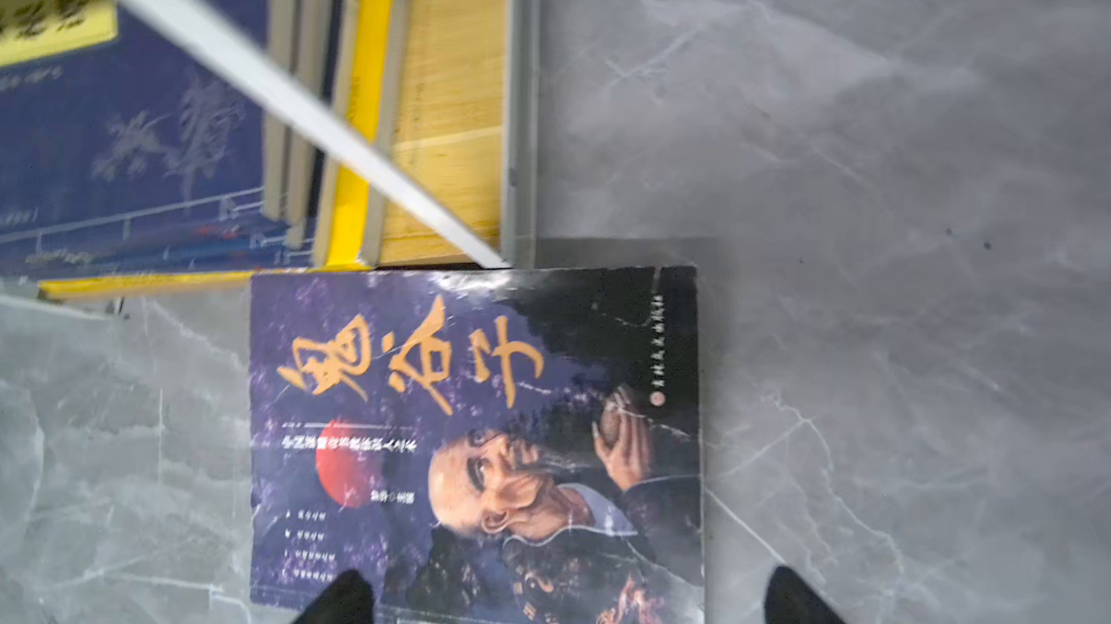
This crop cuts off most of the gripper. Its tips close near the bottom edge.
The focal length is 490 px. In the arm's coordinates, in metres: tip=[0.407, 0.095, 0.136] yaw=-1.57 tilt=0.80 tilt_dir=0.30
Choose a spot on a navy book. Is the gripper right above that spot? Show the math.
Navy book: pixel (100, 149)
Going straight down, the gripper lands at: (638, 528)
Gap right in the picture: about -0.217 m
Gap up in the picture: about 0.149 m
Picture right, in the arm's axes = (cos(yaw), sin(yaw)) = (cos(-1.57), sin(-1.57)) = (0.001, -1.000)
Picture up, in the arm's axes = (-sin(yaw), cos(yaw)) = (1.000, 0.001)
Move = gap right * picture right + gap up * picture up = -0.217 * (0.001, -1.000) + 0.149 * (1.000, 0.001) = (0.149, 0.217) m
Goal = tip + move = (0.407, 0.095) + (0.149, 0.217) = (0.556, 0.312) m
Distance to move = sqrt(0.149^2 + 0.217^2) = 0.263 m
Lined up (within 0.02 m)? 0.263 >= 0.02, so no
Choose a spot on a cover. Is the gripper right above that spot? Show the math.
Cover: pixel (479, 410)
Going straight down, the gripper lands at: (638, 528)
Gap right in the picture: about -0.066 m
Gap up in the picture: about 0.044 m
Picture right, in the arm's axes = (cos(yaw), sin(yaw)) = (cos(-1.57), sin(-1.57)) = (0.001, -1.000)
Picture up, in the arm's axes = (-sin(yaw), cos(yaw)) = (1.000, 0.001)
Move = gap right * picture right + gap up * picture up = -0.066 * (0.001, -1.000) + 0.044 * (1.000, 0.001) = (0.044, 0.066) m
Goal = tip + move = (0.407, 0.095) + (0.044, 0.066) = (0.451, 0.161) m
Distance to move = sqrt(0.044^2 + 0.066^2) = 0.079 m
Lined up (within 0.02 m)? 0.079 >= 0.02, so no
